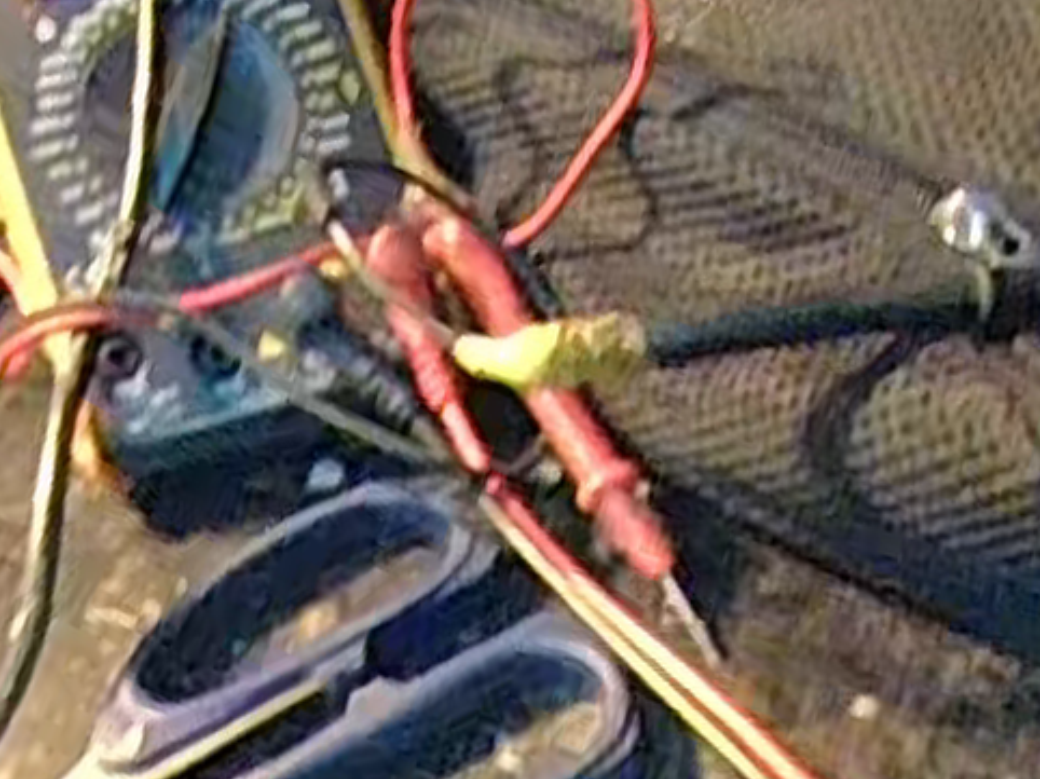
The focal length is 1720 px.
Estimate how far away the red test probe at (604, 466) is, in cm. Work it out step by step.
Opposite edges: (425, 231), (720, 664)
Physical size ≈ 9.6 cm
Size in pixels = √((720 − 425)² + (664 − 231)²) = 524 px
Distance from the camera = focal length × physical size / size in pixels = 1720 × 9.6 / 524 = 31.5 cm
